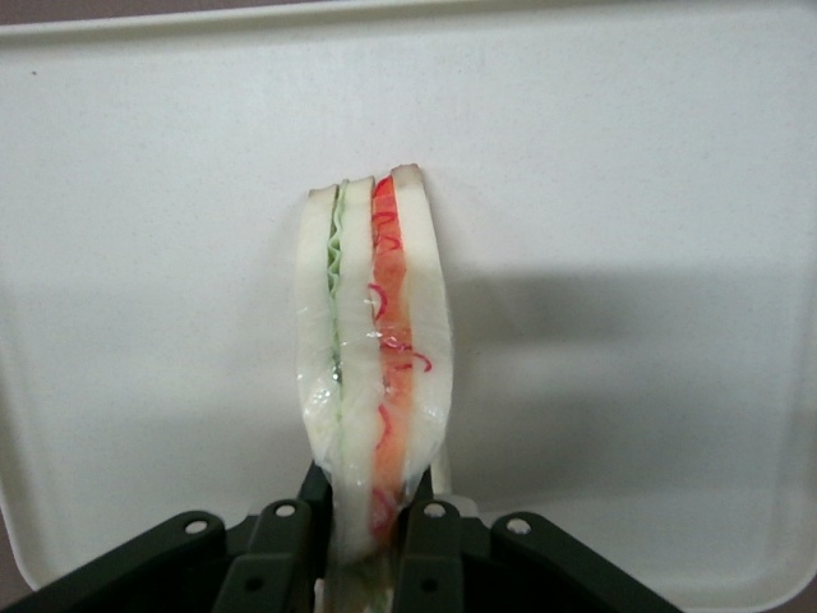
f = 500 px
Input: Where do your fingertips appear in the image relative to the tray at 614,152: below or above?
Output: below
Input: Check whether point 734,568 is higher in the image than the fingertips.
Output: no
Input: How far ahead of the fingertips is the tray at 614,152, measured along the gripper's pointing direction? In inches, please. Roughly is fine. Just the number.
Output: 2
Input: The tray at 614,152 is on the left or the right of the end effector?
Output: right
